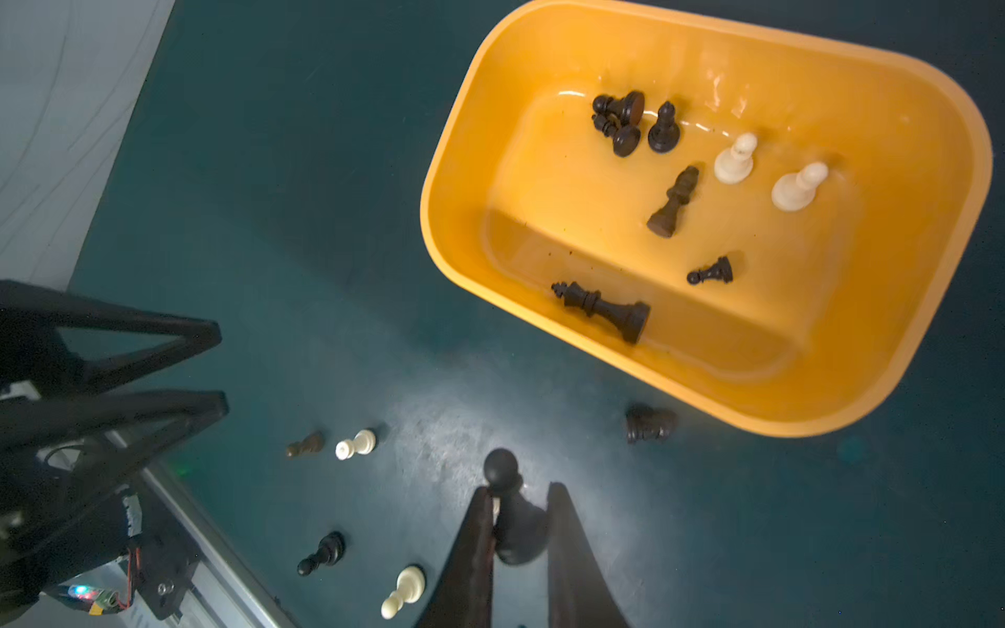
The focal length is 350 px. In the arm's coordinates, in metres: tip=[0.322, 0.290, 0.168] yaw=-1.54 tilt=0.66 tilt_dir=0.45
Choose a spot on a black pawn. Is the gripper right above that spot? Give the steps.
Black pawn: at (514, 523)
Spot straight below the gripper: (509, 510)
Error right in the picture ≈ 0.004 m
Error up in the picture ≈ 0.001 m
Picture right, in the arm's axes = (cos(yaw), sin(yaw)) = (cos(-1.54), sin(-1.54)) = (0.031, -1.000)
Picture up, in the arm's axes = (-sin(yaw), cos(yaw)) = (1.000, 0.031)
Move = error right × picture right + error up × picture up = 0.004 × (0.031, -1.000) + 0.001 × (1.000, 0.031) = (0.001, -0.004) m
New position = tip + move = (0.322, 0.290) + (0.001, -0.004) = (0.323, 0.286) m
Distance to move = √(0.001² + (-0.004)²) = 0.004 m
Lined up (within 0.02 m)? 0.004 < 0.02, so yes
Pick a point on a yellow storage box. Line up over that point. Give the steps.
Yellow storage box: at (451, 261)
Spot straight below the gripper: (509, 510)
Error right in the picture ≈ -0.065 m
Error up in the picture ≈ 0.092 m
Picture right, in the arm's axes = (cos(yaw), sin(yaw)) = (cos(-1.54), sin(-1.54)) = (0.031, -1.000)
Picture up, in the arm's axes = (-sin(yaw), cos(yaw)) = (1.000, 0.031)
Move = error right × picture right + error up × picture up = -0.065 × (0.031, -1.000) + 0.092 × (1.000, 0.031) = (0.090, 0.068) m
New position = tip + move = (0.322, 0.290) + (0.090, 0.068) = (0.412, 0.358) m
Distance to move = √(0.090² + 0.068²) = 0.113 m
Lined up before the move (within 0.02 m)? 0.113 ≥ 0.02, so no
